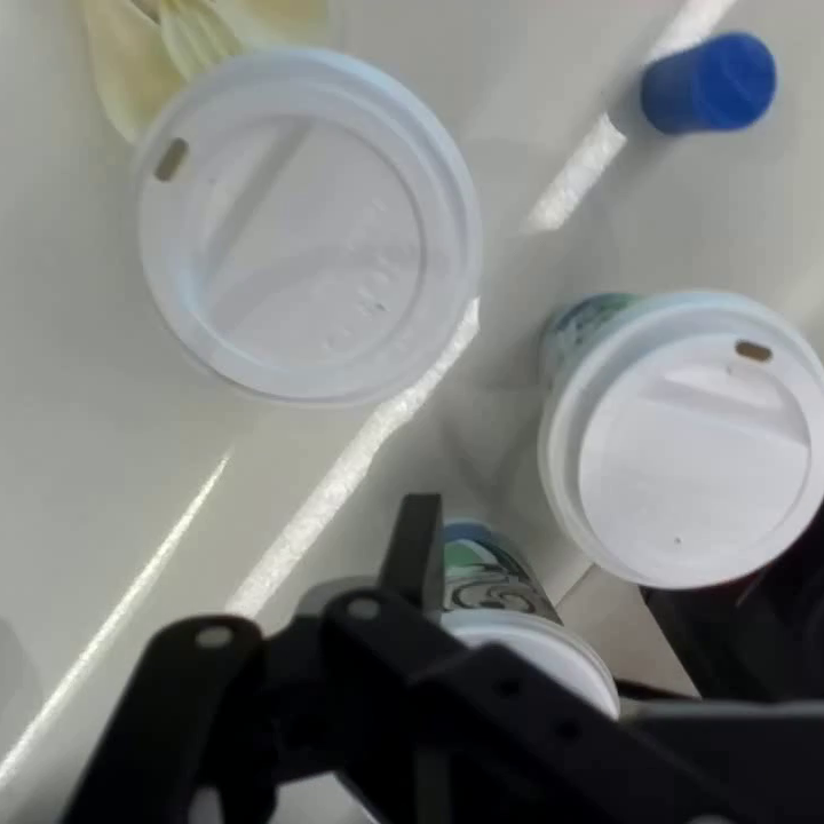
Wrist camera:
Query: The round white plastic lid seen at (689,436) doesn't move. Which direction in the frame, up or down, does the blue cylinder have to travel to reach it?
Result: down
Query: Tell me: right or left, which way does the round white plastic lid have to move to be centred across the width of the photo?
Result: left
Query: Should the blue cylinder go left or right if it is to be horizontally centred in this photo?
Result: left
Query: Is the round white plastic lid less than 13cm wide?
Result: yes
